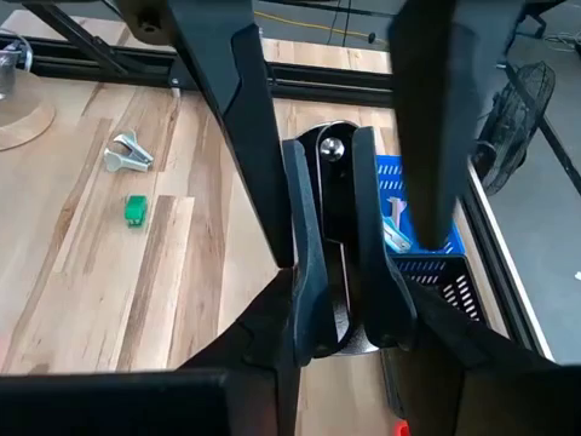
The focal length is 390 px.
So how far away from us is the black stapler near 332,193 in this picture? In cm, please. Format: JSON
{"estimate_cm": 9.2}
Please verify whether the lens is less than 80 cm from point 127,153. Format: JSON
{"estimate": true}
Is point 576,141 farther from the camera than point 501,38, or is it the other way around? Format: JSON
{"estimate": "point 576,141"}
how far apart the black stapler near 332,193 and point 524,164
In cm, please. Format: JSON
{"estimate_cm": 227.8}
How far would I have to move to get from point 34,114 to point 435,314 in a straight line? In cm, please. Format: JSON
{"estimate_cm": 59.6}
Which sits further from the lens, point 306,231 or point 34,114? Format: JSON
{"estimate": "point 34,114"}
